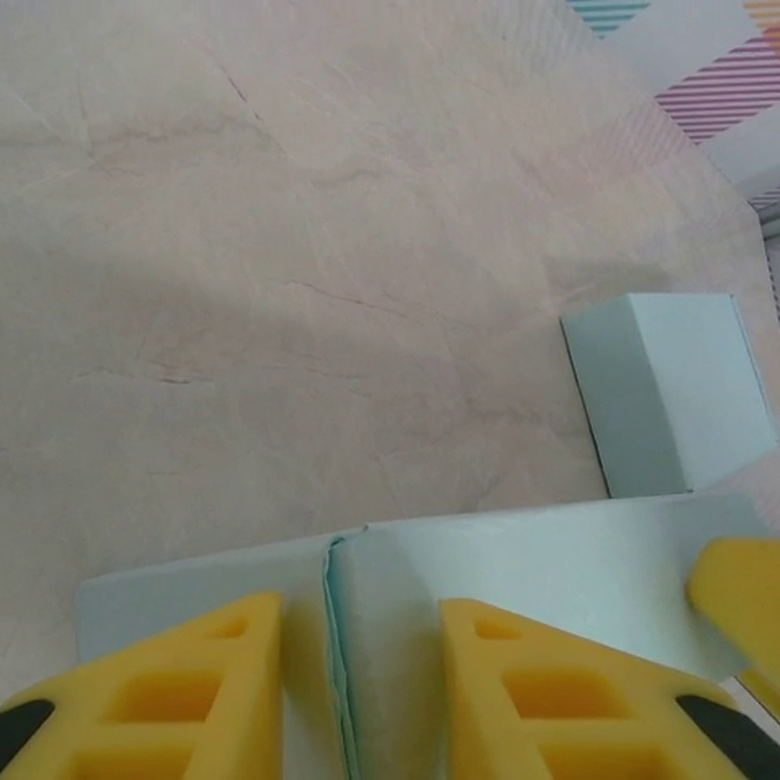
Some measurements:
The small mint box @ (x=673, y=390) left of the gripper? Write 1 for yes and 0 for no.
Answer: 0
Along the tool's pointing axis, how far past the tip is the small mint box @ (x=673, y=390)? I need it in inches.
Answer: 8.5 inches
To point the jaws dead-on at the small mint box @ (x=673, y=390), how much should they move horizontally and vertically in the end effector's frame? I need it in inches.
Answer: right 6.2 inches, down 2.6 inches
